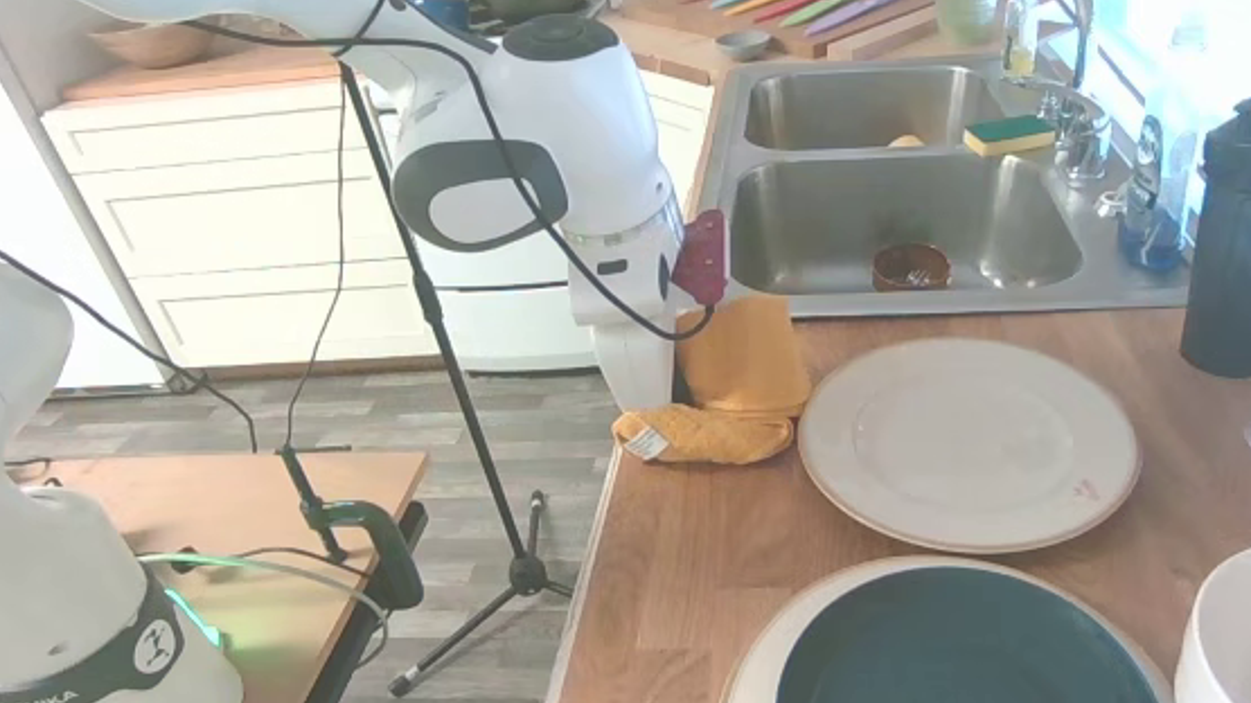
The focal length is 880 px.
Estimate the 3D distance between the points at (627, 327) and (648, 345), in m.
0.02
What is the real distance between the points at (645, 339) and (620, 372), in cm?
3.3
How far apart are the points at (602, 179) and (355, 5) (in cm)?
20.1
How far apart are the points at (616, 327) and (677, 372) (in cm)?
13.7
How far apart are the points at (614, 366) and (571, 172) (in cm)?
13.7
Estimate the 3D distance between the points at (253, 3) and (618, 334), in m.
0.30
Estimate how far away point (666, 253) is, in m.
0.61
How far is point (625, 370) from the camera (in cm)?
61.2
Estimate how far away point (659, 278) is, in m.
0.60
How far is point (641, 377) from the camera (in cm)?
61.5
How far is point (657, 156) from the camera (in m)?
0.59
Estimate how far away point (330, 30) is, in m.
0.59
